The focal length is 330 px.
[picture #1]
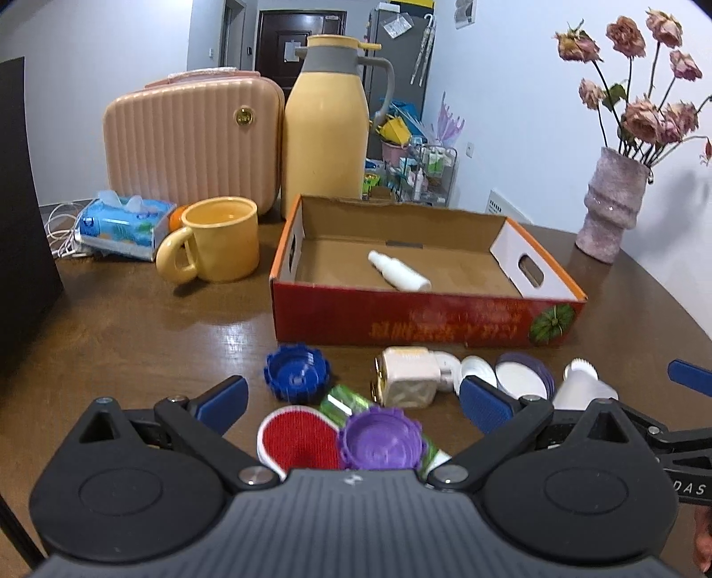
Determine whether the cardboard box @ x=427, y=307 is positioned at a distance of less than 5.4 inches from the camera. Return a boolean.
false
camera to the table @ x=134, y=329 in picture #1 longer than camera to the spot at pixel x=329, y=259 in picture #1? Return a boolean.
false
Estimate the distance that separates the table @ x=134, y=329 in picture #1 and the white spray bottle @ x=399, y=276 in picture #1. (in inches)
about 12.1 inches
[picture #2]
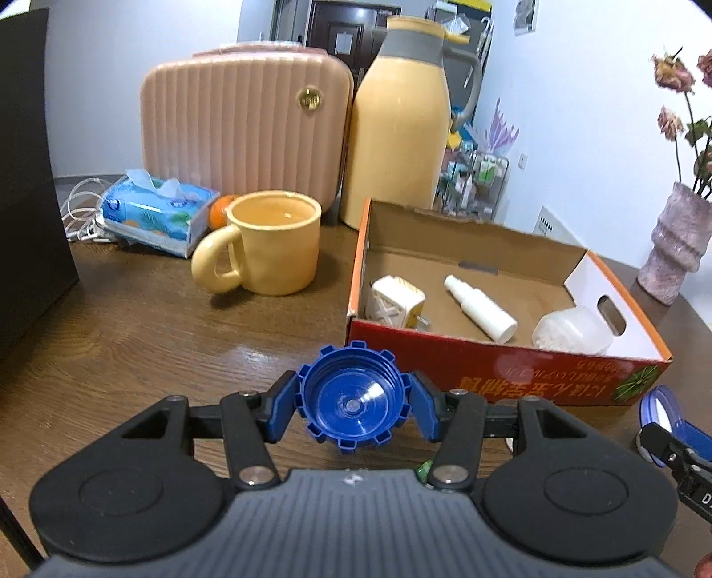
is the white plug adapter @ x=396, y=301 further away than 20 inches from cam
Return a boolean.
false
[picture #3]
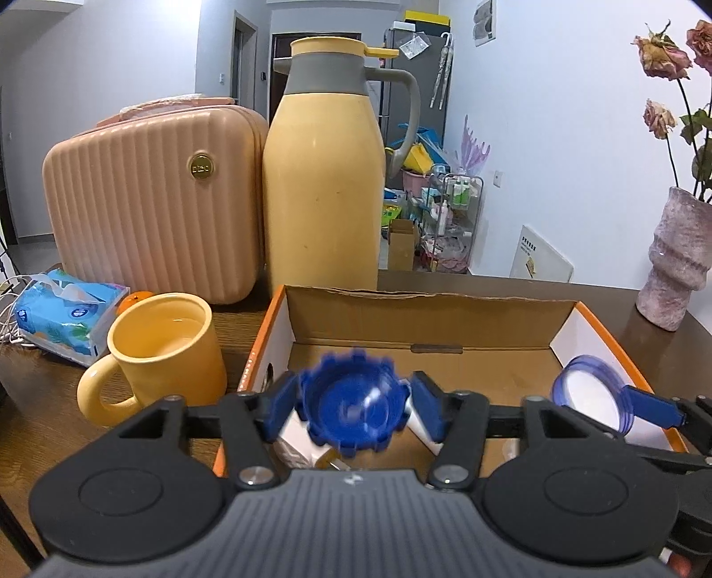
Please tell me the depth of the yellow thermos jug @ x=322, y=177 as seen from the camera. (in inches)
about 12.3 inches
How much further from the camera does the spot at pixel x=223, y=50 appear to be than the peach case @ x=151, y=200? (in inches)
about 75.4 inches
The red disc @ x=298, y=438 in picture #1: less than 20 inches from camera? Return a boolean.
true
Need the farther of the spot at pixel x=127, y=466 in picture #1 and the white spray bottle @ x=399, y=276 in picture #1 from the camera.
the white spray bottle @ x=399, y=276 in picture #1
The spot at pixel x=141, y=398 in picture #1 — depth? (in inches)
about 9.2 inches
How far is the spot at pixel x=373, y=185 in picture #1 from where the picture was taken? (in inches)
about 103.2 inches
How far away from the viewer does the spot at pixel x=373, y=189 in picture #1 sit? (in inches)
about 94.4 inches
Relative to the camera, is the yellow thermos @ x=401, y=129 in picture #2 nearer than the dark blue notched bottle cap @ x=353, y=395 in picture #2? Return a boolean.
false
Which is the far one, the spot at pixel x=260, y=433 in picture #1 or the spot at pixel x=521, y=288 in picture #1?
the spot at pixel x=521, y=288 in picture #1
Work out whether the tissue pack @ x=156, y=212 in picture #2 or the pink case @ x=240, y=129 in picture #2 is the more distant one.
the pink case
